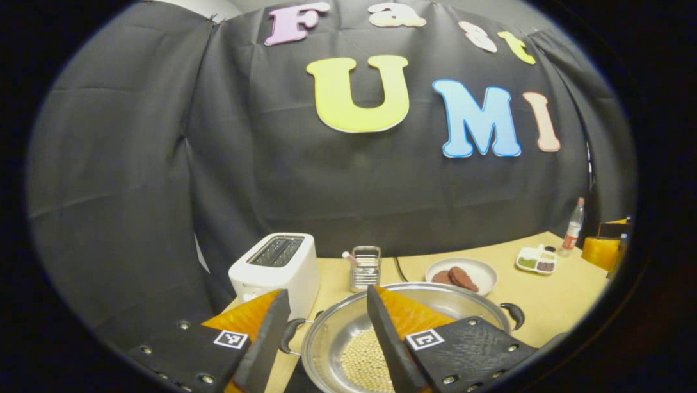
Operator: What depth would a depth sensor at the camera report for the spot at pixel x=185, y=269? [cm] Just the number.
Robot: 53.2
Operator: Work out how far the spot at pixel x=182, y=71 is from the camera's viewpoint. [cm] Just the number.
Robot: 48.9
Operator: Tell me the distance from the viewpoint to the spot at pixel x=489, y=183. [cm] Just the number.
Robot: 65.4
